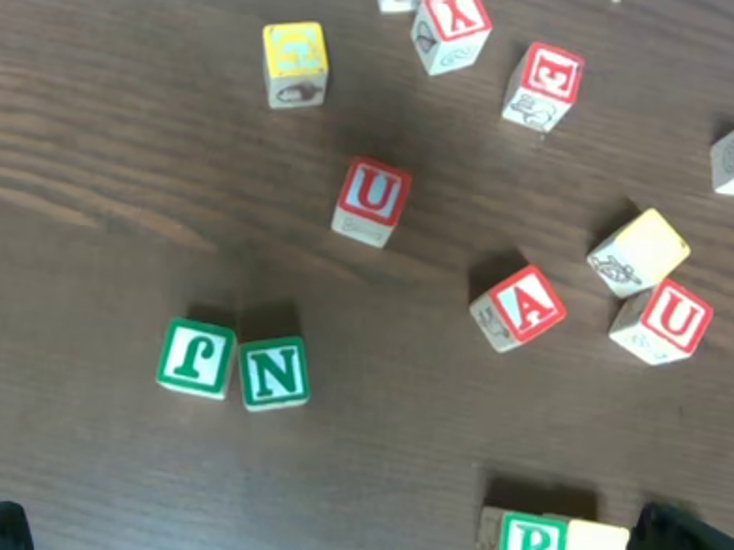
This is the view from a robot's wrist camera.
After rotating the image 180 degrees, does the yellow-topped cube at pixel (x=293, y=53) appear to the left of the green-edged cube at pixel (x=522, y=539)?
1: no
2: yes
1
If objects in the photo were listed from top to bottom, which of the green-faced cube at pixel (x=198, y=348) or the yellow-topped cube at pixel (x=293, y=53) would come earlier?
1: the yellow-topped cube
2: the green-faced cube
1
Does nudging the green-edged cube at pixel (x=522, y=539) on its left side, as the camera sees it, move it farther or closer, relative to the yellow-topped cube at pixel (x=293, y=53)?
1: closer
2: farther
2
